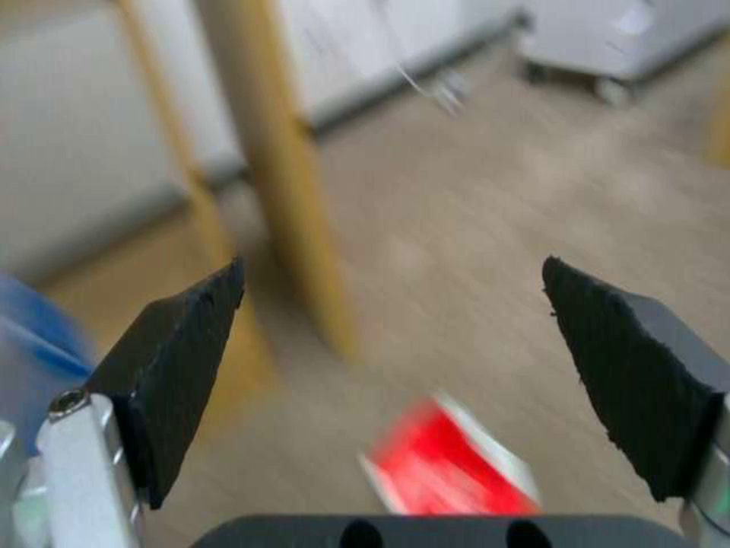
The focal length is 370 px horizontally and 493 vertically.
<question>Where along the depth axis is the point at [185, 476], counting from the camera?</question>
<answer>44.0cm</answer>
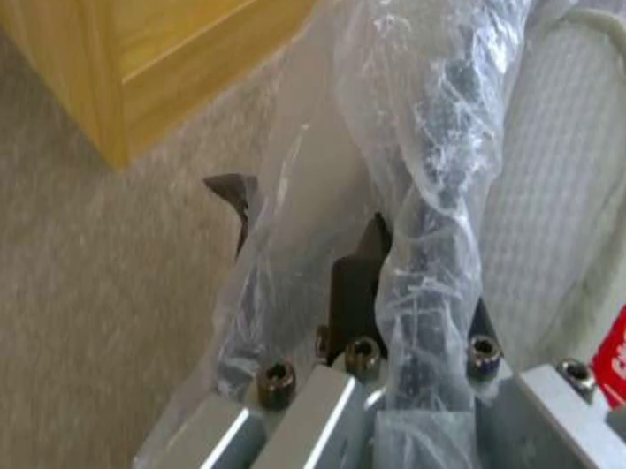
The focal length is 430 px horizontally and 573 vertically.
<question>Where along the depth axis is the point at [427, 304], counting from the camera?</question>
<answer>10.7cm</answer>
